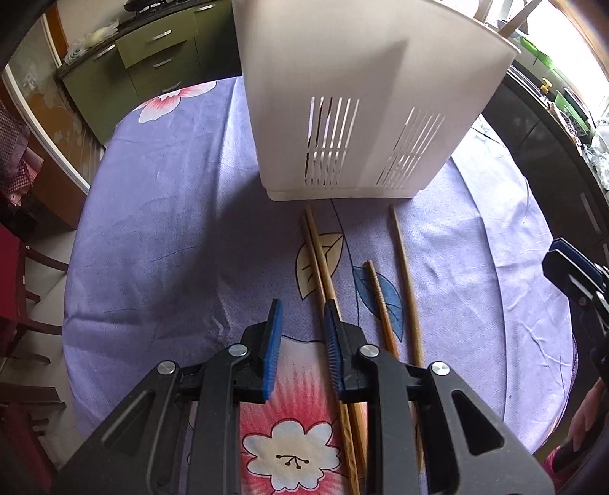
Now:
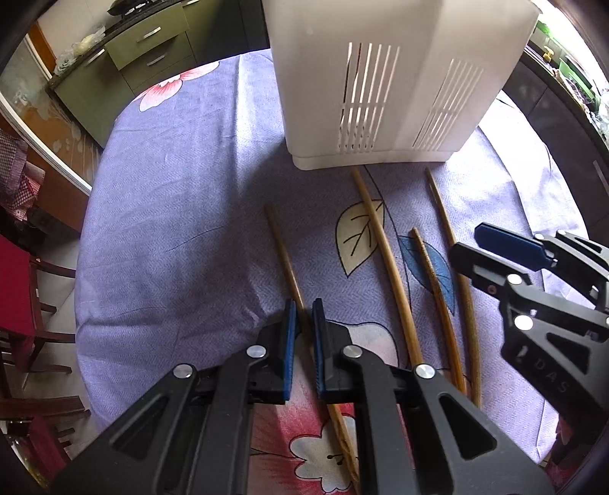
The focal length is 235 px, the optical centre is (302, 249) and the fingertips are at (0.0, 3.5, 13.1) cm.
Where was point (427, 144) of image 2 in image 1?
[390, 183]
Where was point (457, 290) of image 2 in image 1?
[406, 319]
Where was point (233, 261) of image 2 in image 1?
[206, 276]
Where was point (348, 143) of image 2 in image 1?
[313, 181]
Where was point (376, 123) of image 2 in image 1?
[339, 165]
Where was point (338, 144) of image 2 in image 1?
[304, 182]
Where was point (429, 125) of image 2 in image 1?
[392, 167]
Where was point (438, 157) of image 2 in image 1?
[404, 194]
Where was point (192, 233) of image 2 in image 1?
[174, 248]
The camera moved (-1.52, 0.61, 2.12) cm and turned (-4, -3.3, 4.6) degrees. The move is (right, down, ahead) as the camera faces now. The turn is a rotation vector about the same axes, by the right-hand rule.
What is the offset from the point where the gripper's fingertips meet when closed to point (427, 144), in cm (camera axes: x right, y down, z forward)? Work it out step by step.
Match in image 1: (390, 183)
Lens distortion: too large to triangulate
Depth by eye ≈ 13.4 cm
Right of the camera ≈ 8.6 cm
Down from the camera ≈ -7.3 cm
Offset = (right, down, depth) − fingertips = (8.6, -7.3, 13.4) − (0.0, 3.5, 13.1) = (8.6, -10.8, 0.3) cm
Would closing now pinch that exact spot? no
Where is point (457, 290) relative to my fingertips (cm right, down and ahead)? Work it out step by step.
Match in image 1: (406, 319)
Lens distortion: too large to triangulate
Depth by eye ≈ 12.9 cm
Right of the camera ≈ 10.3 cm
Down from the camera ≈ 2.7 cm
Offset = (right, down, depth) − fingertips = (10.3, 2.7, 12.9) − (0.0, 3.5, 13.1) = (10.3, -0.8, -0.2) cm
Would closing now pinch that exact spot? no
